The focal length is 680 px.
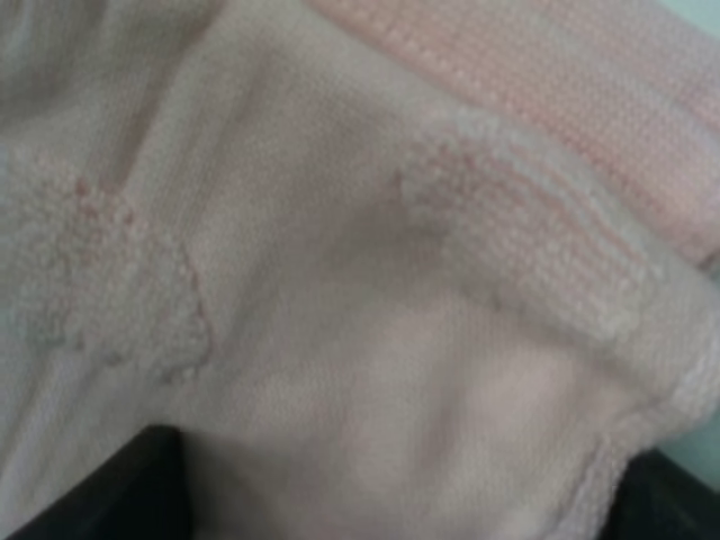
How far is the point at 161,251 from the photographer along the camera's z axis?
0.110 metres

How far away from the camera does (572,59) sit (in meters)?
0.096

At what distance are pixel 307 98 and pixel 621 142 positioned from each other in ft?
0.148

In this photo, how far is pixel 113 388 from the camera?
0.119m

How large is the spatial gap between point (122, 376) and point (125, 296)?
0.015m

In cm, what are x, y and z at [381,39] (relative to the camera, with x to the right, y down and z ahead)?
(0.3, -3.3, 9.9)

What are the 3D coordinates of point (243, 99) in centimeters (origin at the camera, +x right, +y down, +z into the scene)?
(-1.8, -2.6, 10.2)

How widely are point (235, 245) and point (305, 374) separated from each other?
2.4 centimetres

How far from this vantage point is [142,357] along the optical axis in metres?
0.116

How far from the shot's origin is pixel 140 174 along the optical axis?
10.8cm

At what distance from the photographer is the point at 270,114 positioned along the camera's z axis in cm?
10.2

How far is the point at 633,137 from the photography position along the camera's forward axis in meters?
0.098

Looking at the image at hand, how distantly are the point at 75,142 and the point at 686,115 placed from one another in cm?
9.1

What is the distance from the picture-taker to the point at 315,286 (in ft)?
0.358

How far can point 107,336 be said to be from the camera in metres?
0.116

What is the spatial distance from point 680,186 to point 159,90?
7.8 cm

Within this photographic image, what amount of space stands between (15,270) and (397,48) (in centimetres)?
7.2

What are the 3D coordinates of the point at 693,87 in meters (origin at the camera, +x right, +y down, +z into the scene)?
(0.045, -0.025, 0.094)
